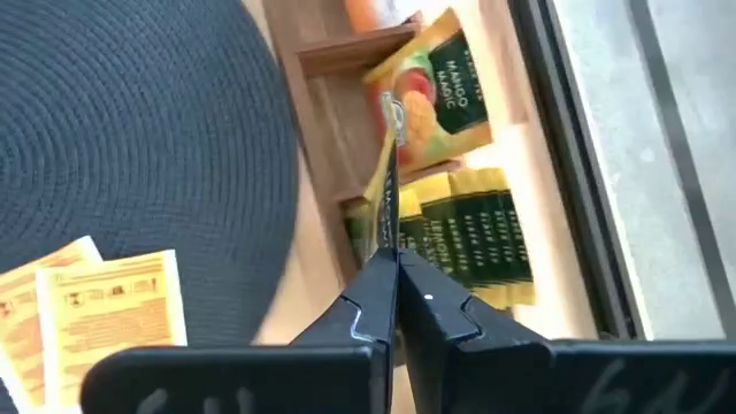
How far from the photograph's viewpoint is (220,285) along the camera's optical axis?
0.214 meters

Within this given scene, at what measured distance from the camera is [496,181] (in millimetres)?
173

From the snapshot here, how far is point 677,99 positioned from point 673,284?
641mm

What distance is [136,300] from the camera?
7.96 inches

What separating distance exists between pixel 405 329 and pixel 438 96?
13.0 cm

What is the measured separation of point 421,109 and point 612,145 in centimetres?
131.4

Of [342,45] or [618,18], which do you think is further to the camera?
[618,18]

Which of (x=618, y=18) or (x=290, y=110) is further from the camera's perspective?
(x=618, y=18)

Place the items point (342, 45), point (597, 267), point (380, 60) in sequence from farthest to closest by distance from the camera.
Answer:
1. point (597, 267)
2. point (380, 60)
3. point (342, 45)

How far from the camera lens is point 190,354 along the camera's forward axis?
1.34 inches

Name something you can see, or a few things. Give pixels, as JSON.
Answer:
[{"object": "green-yellow tea sachet", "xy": [389, 189]}]

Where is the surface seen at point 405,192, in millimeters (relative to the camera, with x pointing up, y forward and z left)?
(6, 179, -19)

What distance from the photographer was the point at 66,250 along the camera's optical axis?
0.200 metres

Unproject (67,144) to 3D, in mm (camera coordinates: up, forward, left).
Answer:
(34, 206, 166)

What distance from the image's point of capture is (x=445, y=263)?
17.2 centimetres

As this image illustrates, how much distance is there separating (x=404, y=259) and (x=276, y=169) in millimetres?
147

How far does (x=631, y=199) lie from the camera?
48.69 inches

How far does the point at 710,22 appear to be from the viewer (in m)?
1.340
